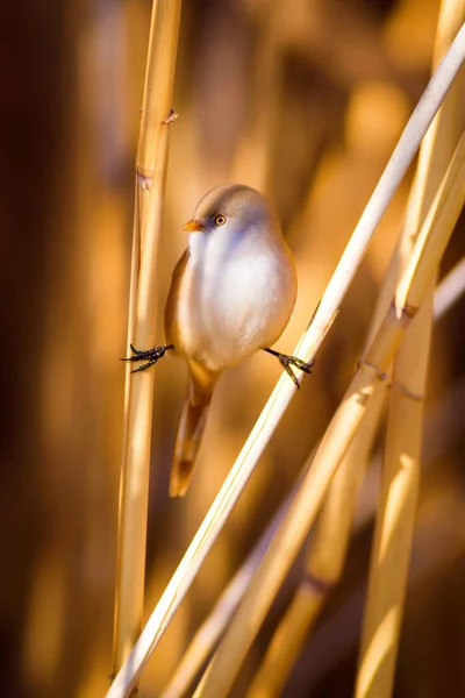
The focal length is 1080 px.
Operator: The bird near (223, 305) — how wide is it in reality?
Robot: It's about 50 millimeters across.
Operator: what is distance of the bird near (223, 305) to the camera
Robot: The depth is 447 millimeters.
